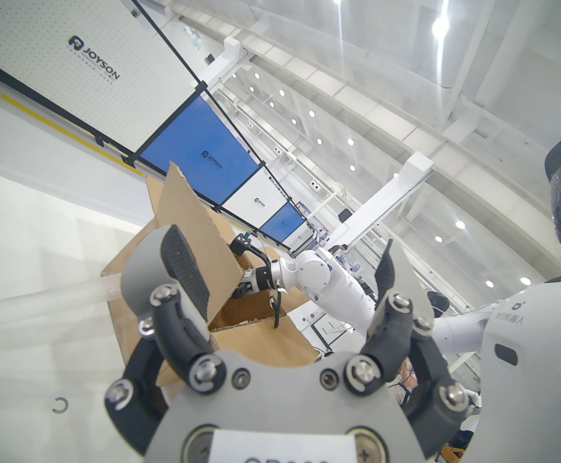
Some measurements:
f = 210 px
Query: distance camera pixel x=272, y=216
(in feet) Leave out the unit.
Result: 15.3
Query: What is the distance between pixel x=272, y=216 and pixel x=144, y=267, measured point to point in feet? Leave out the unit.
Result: 15.1
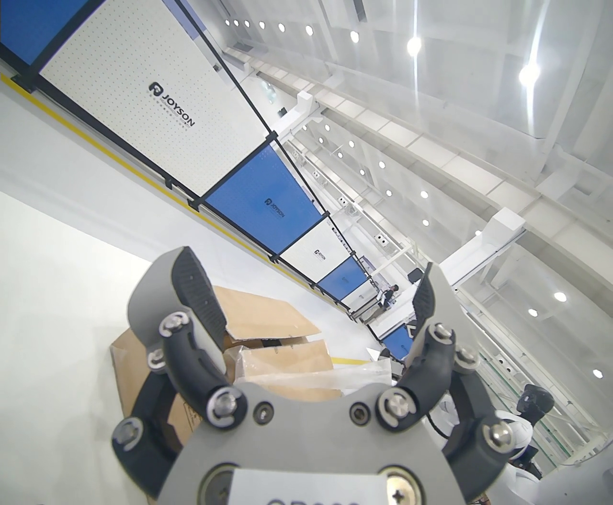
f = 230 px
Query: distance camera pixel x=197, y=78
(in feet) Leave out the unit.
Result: 5.7
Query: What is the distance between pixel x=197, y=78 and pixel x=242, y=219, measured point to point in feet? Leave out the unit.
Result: 4.8
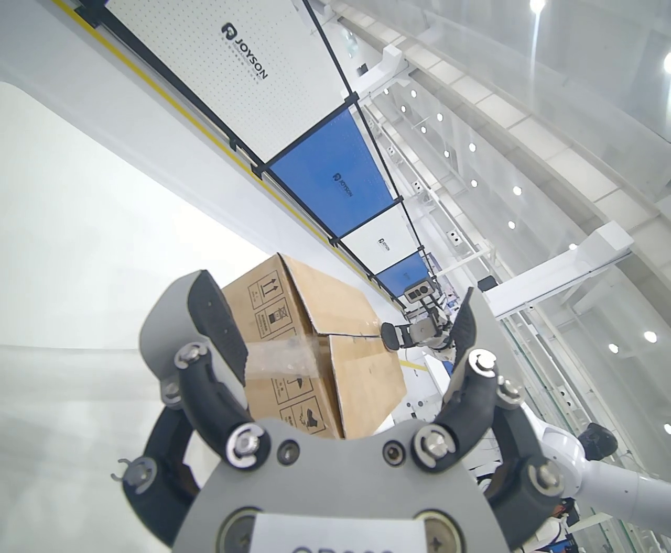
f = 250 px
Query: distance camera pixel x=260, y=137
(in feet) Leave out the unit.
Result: 7.2
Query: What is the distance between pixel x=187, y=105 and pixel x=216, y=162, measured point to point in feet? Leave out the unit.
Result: 1.7
